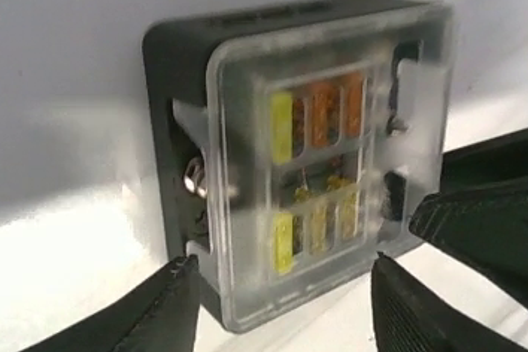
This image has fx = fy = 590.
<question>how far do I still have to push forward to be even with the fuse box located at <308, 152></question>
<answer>3.5 centimetres.</answer>
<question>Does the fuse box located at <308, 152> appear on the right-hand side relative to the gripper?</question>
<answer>yes</answer>
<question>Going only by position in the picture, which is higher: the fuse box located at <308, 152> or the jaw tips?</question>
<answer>The fuse box located at <308, 152>.</answer>
